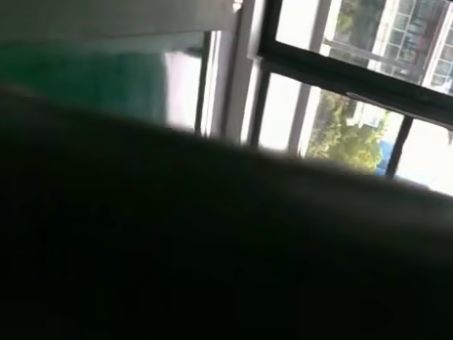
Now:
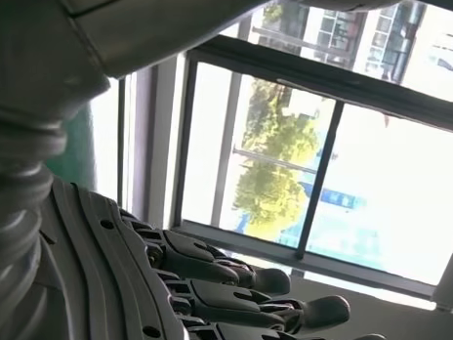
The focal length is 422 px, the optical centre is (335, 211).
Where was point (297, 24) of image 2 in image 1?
[366, 37]
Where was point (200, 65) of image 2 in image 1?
[272, 76]
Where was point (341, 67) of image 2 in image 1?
[407, 81]
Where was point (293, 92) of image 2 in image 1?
[358, 103]
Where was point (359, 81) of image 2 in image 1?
[427, 96]
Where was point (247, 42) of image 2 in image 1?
[318, 54]
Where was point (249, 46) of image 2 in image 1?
[319, 58]
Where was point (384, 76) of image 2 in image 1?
[451, 91]
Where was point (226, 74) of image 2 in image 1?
[295, 86]
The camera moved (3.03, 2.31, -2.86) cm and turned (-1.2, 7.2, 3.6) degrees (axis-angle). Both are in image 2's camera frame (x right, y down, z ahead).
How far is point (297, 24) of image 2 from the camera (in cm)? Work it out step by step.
Same point in image 1: (366, 37)
Lens distortion: small
Without the rotation = (366, 37) rotated by (1.2, -7.2, -3.6) degrees = (302, 27)
Parallax in x = 302 − 297 = 5 px, too small to triangulate
Depth ≈ 205.3 cm
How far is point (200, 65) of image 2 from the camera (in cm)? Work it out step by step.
Same point in image 1: (272, 76)
Lens distortion: small
Without the rotation = (272, 76) rotated by (1.2, -7.2, -3.6) degrees = (207, 68)
Parallax in x = 207 − 200 = 7 px, too small to triangulate
Depth ≈ 214.4 cm
